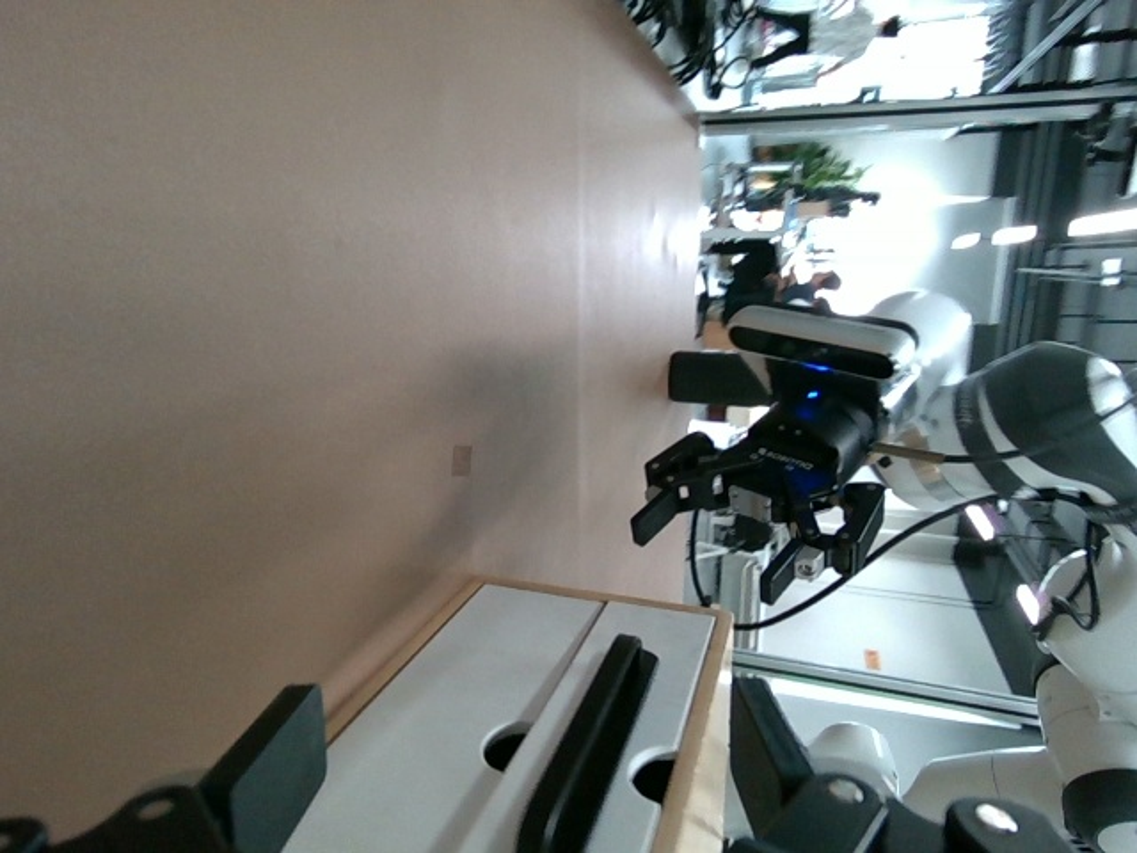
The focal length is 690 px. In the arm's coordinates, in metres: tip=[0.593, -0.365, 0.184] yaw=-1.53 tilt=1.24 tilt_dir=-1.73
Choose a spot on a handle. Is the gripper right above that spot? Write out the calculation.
Handle: pixel (590, 747)
Where the gripper would land: left of the image
Offset right in the image ≈ 0.131 m
Offset up in the image ≈ -0.128 m
Image right, in the arm's axes = (cos(yaw), sin(yaw)) = (cos(-1.53), sin(-1.53)) = (0.041, -0.999)
Image up, in the arm's axes = (-sin(yaw), cos(yaw)) = (0.999, 0.041)
Move = offset right × image right + offset up × image up = 0.131 × (0.041, -0.999) + (-0.128) × (0.999, 0.041) = (-0.123, -0.136) m
Target = tip + move = (0.593, -0.365) + (-0.123, -0.136) = (0.470, -0.501) m
Length of the move = √((-0.123)² + (-0.136)²) = 0.183 m
Lined up (within 0.02 m)? 0.183 ≥ 0.02, so no
